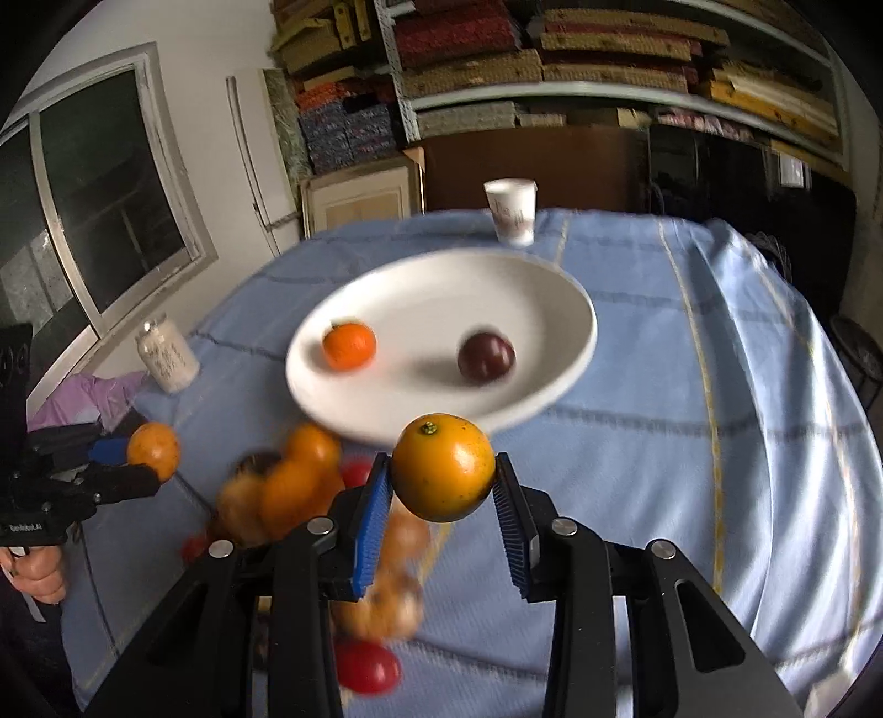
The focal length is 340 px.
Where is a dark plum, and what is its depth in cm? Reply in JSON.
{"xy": [486, 357], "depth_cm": 22.2}
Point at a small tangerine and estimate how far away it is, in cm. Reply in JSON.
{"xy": [349, 346], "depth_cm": 26.2}
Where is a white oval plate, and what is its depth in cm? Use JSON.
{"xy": [552, 310], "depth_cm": 29.0}
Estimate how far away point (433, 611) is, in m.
0.143
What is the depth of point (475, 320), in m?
0.312
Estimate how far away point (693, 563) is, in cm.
12.4
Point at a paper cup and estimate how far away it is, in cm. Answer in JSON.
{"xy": [514, 213], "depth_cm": 42.1}
